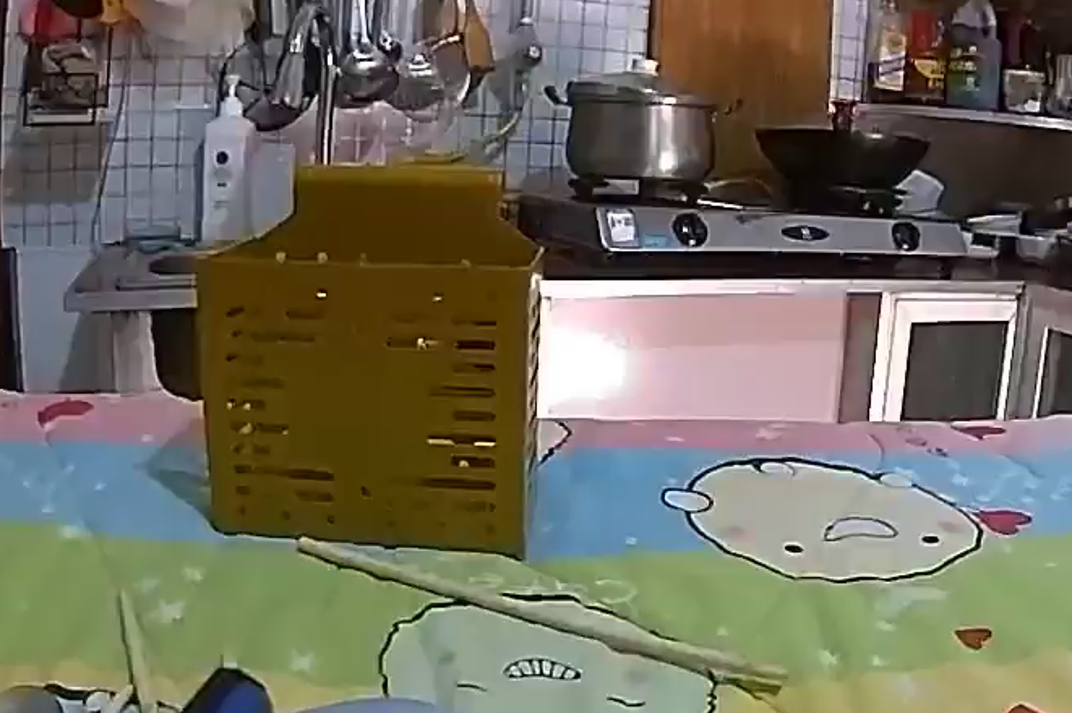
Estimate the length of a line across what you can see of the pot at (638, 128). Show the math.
Physical size ≈ 22.9 cm
Edge pixels: (570, 119), (714, 126)
Apparent size = √((714 - 570)² + (126 - 119)²) = 144 px
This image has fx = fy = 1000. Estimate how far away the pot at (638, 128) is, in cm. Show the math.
Distance = focal length × physical size / apparent size = 1000 × 22.9 / 144 = 159.0 cm
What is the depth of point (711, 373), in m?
1.530
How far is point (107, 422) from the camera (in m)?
0.530
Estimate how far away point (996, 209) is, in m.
2.301
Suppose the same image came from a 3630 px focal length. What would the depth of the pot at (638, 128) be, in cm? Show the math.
Distance = focal length × physical size / apparent size = 3630 × 22.9 / 144 = 577.3 cm
